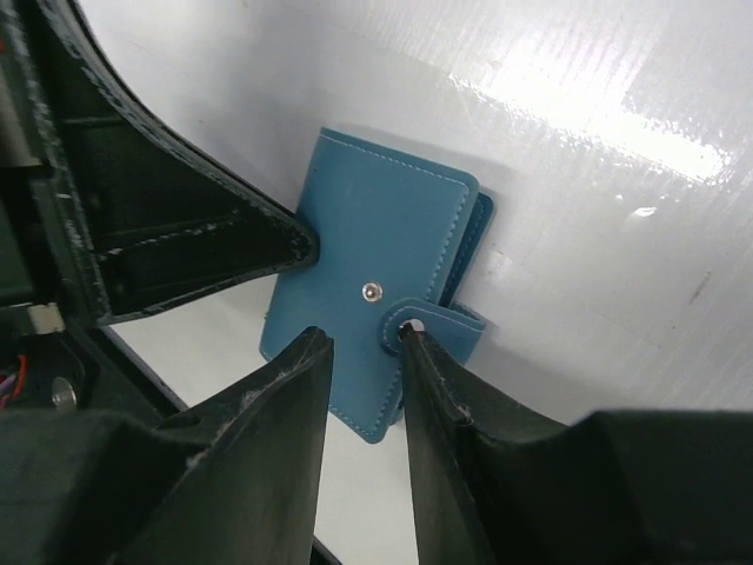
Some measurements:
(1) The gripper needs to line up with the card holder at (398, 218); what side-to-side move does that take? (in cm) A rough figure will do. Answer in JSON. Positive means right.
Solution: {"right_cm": 1}
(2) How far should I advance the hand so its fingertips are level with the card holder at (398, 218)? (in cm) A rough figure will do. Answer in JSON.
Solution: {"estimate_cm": 4}
